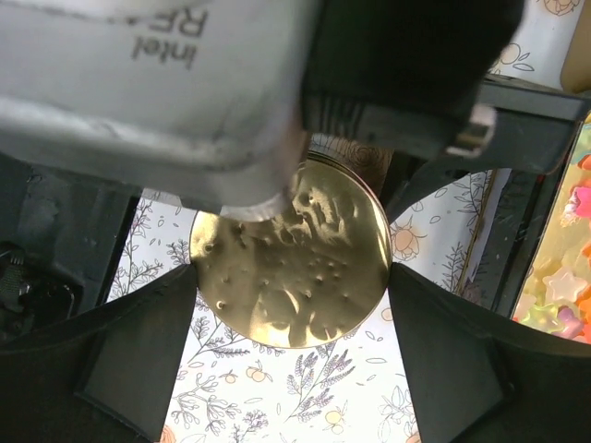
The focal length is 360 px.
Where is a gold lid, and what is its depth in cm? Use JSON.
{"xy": [294, 279], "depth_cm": 14.6}
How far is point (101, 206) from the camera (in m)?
0.226
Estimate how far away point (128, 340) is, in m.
0.090
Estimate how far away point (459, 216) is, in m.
0.201
